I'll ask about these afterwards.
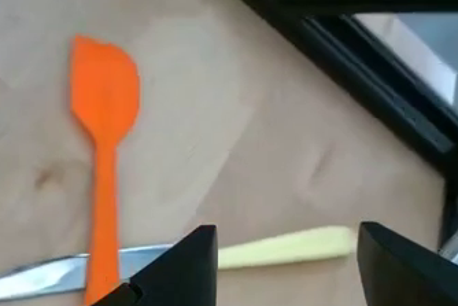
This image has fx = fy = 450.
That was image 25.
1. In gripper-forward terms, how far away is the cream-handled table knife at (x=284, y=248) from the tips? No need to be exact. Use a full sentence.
To be level with the cream-handled table knife at (x=284, y=248), the gripper must still advance 132 mm.
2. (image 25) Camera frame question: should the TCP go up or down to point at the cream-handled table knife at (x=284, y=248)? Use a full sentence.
For pointing at the cream-handled table knife at (x=284, y=248), the required shift in the wrist image is down.
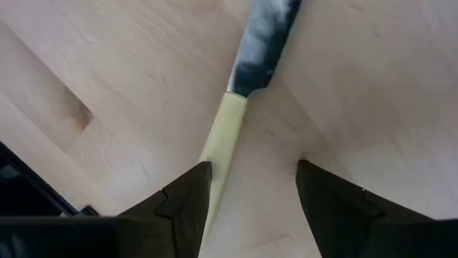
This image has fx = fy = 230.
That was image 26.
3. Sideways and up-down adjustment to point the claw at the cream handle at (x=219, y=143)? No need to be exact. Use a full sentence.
The alignment correction needed for the cream handle at (x=219, y=143) in the gripper frame is 15 mm to the left and 15 mm up.
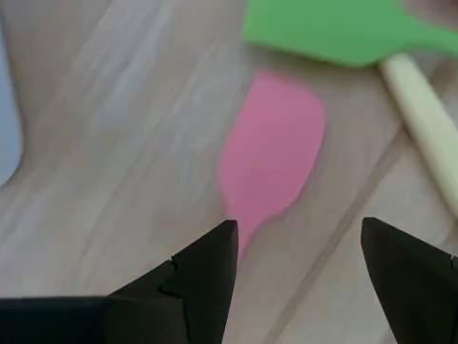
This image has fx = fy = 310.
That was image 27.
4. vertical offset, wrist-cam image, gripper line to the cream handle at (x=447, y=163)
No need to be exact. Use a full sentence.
In the gripper frame, the vertical correction needed to align with the cream handle at (x=447, y=163) is 16 mm up.
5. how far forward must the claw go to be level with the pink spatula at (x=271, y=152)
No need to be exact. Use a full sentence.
Along where the gripper points, the separation between its tips and the pink spatula at (x=271, y=152) is 32 mm.
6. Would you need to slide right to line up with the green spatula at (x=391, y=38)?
yes
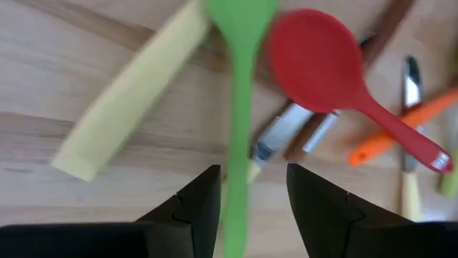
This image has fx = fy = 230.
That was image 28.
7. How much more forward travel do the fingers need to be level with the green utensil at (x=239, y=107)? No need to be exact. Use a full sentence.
Projected onto the approach axis, the distance from the fingertips to the green utensil at (x=239, y=107) comes to 11 mm.
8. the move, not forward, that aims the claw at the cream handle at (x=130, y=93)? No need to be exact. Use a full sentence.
To center the cream handle at (x=130, y=93) on the tool axis, the gripper moves 52 mm to the left and 37 mm up.
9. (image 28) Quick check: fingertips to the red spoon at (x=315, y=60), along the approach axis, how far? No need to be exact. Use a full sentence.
The approach depth from the fingertips to the red spoon at (x=315, y=60) is about 19 mm.
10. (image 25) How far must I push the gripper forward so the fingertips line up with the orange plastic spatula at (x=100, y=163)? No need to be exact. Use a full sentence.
The forward offset of the orange plastic spatula at (x=100, y=163) from the gripper's fingertips along the tool axis is 121 mm.
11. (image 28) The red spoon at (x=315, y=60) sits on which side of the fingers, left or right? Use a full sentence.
The red spoon at (x=315, y=60) is positioned to the gripper's right.
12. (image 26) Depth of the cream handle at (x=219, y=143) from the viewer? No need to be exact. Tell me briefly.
The cream handle at (x=219, y=143) sits 100 mm from the camera.
